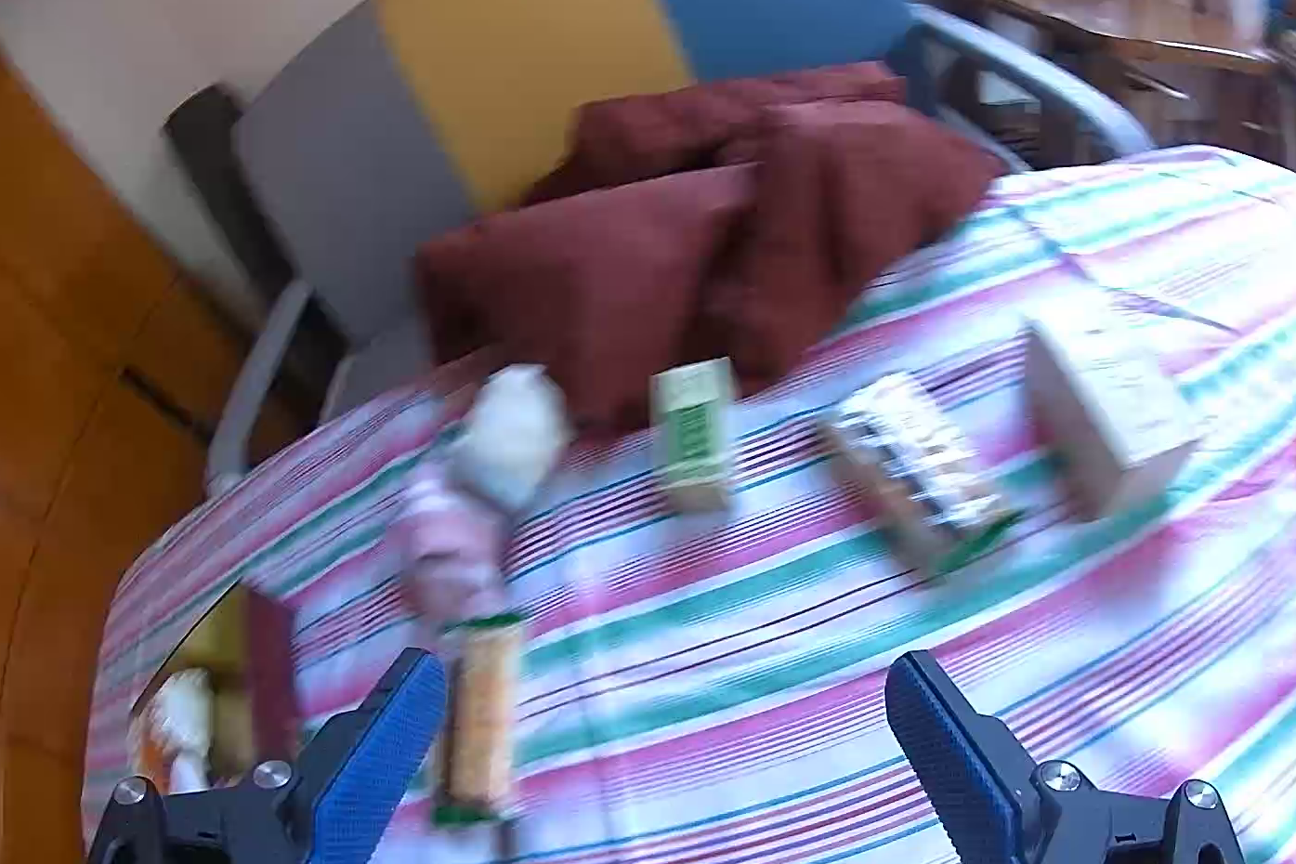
<question>To slide the snack bar away from the centre of the photo, which side of it should I push, left or right? Return JSON.</question>
<answer>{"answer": "left"}</answer>
<question>Starting at the green-edged cracker pack in the picture, which horizontal direction leads toward the snack bar, left or right? Return JSON.</question>
<answer>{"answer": "right"}</answer>
<question>With 12 o'clock as straight ahead, which is closer to the direction of the beige box at x=1106, y=417 for a viewer at the camera looking where it looks: 3 o'clock or 9 o'clock? Return JSON.</question>
<answer>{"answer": "3 o'clock"}</answer>
<question>Reading the picture downward from its upper edge, which comes last, the snack bar or the green-edged cracker pack? Return JSON.</question>
<answer>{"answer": "the green-edged cracker pack"}</answer>
